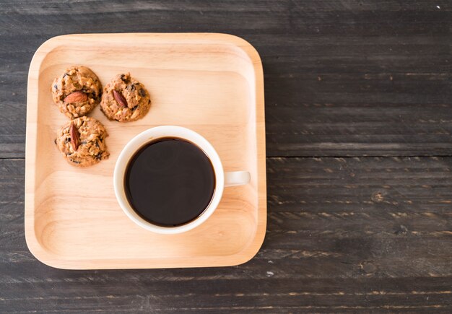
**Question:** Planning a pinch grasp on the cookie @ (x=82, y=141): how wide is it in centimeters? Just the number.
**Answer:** 5

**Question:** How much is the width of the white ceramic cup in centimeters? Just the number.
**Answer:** 9

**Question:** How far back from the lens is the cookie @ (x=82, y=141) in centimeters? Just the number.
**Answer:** 60

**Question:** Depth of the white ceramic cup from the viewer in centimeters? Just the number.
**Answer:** 58

